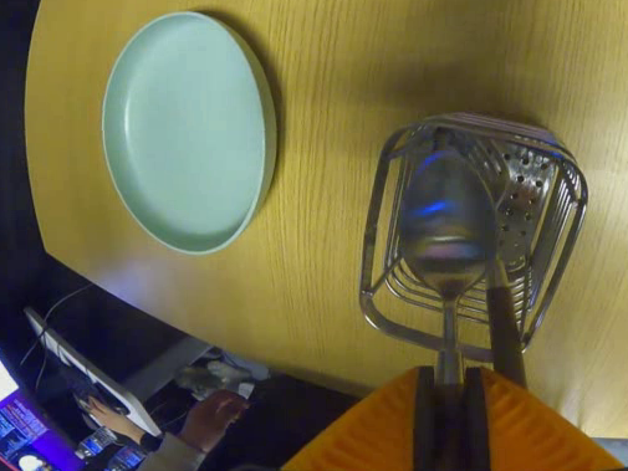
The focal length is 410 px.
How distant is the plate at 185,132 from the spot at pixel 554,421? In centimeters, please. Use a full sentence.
The direct distance between the spot at pixel 554,421 and the plate at 185,132 works out to 33.1 centimeters.
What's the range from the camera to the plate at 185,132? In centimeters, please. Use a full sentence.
The estimated depth of the plate at 185,132 from the camera is 32.3 centimeters.
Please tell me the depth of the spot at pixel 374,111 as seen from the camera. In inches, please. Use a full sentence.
The distance between the lens and the spot at pixel 374,111 is 9.4 inches.
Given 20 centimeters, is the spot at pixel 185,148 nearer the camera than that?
No
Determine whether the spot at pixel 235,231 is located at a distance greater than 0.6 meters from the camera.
No
